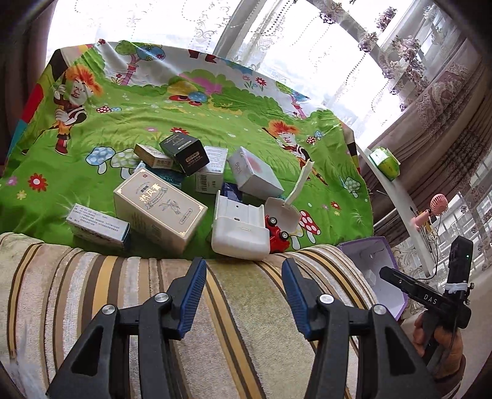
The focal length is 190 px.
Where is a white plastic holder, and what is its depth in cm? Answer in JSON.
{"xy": [241, 230], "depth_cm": 19.5}
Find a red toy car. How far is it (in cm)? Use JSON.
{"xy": [277, 233], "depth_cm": 25.4}
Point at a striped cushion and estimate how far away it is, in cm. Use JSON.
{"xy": [215, 306], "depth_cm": 12.5}
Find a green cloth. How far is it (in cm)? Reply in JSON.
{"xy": [215, 122], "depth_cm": 43.0}
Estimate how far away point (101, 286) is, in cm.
10.0
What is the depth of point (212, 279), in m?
0.151
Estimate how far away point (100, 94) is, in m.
0.281
